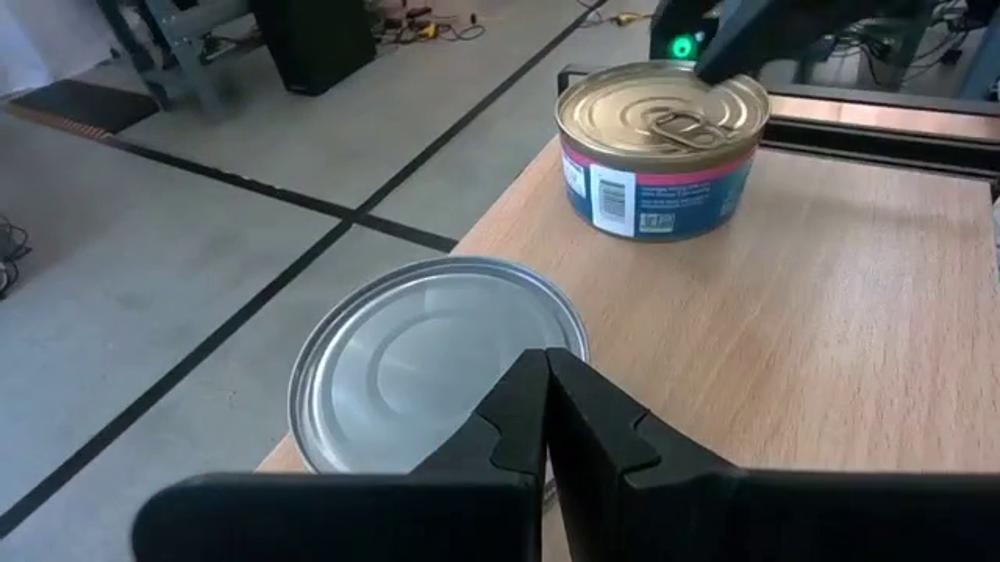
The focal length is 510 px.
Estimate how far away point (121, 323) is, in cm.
180.3
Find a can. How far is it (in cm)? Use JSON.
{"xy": [661, 131], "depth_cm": 20.0}
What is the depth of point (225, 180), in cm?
246.0
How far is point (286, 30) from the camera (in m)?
2.836
